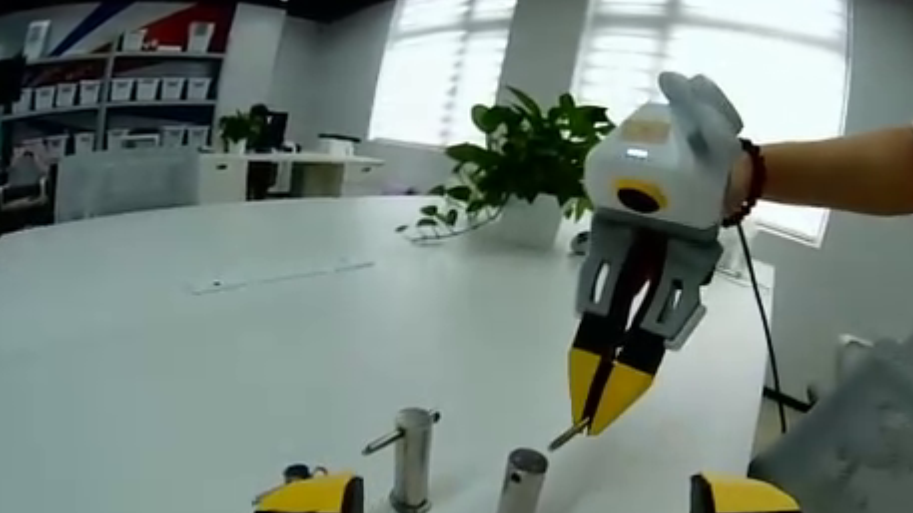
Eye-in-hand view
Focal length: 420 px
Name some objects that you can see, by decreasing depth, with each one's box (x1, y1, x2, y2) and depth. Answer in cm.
- white storage box: [186, 78, 212, 102]; 338.3 cm
- green potted plant: [218, 110, 262, 154]; 259.9 cm
- white desk: [198, 152, 384, 204]; 227.7 cm
- green potted plant: [400, 88, 613, 248]; 86.2 cm
- dark red bracelet: [721, 138, 767, 228]; 24.3 cm

